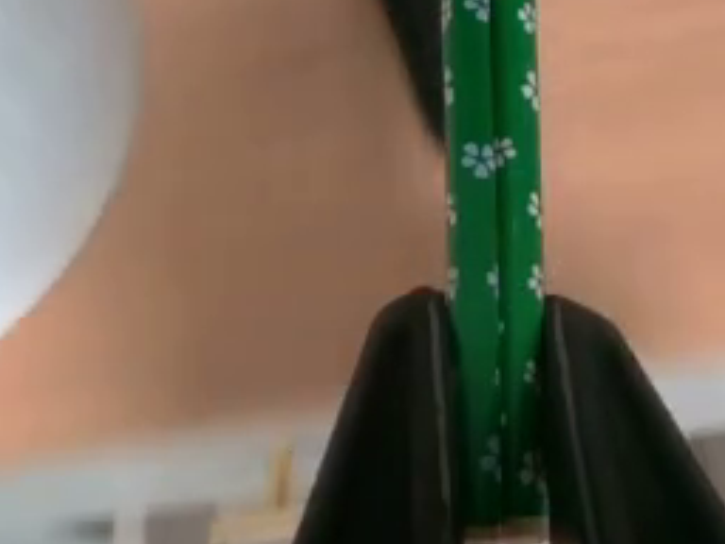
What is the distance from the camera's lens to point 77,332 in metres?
0.255

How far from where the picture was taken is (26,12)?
21.8 cm

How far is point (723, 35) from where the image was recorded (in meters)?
0.257

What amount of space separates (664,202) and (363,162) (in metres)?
0.081

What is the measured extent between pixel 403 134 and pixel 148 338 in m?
0.089

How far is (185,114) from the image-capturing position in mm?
270

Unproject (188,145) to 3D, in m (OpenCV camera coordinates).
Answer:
(-0.048, -0.035, 0.267)

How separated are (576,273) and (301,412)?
80mm

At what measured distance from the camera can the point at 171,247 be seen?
25.8cm

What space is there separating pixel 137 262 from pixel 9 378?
0.151ft

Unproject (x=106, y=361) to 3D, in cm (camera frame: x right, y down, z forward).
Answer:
(-6.8, 2.4, 25.2)

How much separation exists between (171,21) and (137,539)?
0.302m

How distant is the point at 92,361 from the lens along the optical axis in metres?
0.252

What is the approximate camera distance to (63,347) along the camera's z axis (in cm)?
25.4

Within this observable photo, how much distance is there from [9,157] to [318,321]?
83mm

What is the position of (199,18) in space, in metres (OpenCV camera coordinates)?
(-0.047, -0.073, 0.278)

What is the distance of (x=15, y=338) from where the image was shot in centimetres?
25.6

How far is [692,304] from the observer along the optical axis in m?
0.235
